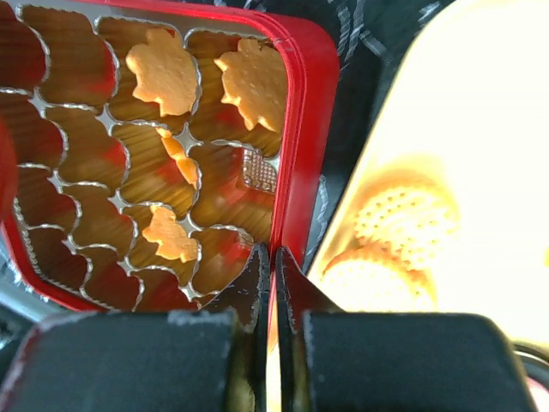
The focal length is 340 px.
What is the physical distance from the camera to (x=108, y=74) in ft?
0.511

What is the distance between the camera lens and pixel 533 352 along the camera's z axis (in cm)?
16.9

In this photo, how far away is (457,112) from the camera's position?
140 millimetres

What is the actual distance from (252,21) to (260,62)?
4.0 cm

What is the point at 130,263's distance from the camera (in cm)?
18.6

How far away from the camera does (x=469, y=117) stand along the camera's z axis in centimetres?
13.9

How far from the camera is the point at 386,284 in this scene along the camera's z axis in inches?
6.40

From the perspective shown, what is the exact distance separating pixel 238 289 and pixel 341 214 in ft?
0.288

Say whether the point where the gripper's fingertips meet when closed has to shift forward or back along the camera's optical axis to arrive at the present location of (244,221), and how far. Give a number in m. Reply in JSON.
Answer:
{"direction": "forward", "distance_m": 0.019}

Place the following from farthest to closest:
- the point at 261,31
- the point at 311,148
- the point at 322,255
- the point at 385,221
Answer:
1. the point at 322,255
2. the point at 385,221
3. the point at 311,148
4. the point at 261,31

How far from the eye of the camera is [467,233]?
159 millimetres

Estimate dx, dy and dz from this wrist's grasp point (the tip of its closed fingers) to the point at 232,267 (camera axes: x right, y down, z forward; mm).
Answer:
(-22, 11, 27)

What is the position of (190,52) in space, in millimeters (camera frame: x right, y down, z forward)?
(-35, -63, 134)

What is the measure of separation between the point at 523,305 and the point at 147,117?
0.204 metres

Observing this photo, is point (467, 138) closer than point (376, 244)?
Yes

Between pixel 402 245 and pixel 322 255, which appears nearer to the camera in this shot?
pixel 402 245

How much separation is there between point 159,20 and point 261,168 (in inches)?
3.23

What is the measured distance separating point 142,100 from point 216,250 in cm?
7.9

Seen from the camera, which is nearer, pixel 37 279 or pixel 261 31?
pixel 261 31

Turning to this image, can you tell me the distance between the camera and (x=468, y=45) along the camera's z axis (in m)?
0.126

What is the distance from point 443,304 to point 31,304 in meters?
0.420

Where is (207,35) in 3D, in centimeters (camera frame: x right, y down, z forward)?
(-2.7, -6.7, 12.8)

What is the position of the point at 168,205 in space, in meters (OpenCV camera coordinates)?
(-0.056, -0.002, 0.173)

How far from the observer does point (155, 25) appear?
5.10 inches

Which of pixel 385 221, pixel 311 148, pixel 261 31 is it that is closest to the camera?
pixel 261 31

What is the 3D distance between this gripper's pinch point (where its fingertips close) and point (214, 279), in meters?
0.044

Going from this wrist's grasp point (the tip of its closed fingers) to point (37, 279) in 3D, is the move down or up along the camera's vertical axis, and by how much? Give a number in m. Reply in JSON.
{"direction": "down", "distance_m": 0.020}
